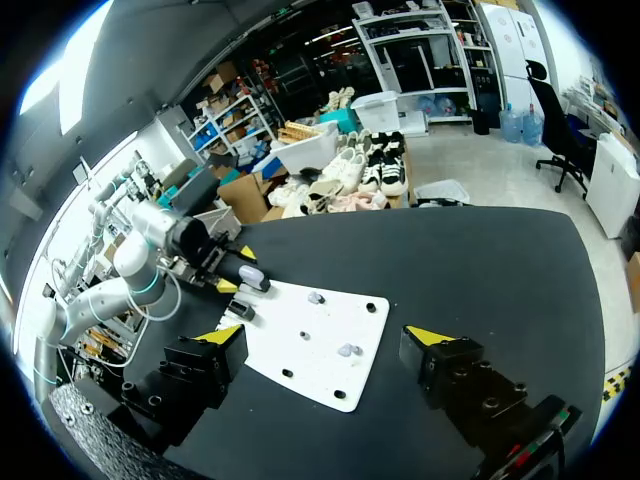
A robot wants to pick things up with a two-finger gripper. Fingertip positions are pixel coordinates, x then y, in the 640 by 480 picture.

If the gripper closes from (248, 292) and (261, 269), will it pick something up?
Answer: Yes

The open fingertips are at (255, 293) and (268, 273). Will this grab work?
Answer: Yes

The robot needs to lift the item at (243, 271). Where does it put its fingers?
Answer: [[250, 292], [264, 271]]

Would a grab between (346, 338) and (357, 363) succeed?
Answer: Yes

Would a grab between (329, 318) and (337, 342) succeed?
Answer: No

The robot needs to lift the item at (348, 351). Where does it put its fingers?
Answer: [[343, 340], [358, 362]]

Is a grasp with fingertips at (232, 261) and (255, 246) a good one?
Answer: Yes

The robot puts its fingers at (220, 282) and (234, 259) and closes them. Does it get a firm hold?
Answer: No

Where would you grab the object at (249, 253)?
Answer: [[238, 262], [248, 244]]

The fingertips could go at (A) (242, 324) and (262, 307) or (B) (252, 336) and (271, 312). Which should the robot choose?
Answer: A

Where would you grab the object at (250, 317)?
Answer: [[244, 328], [262, 305]]

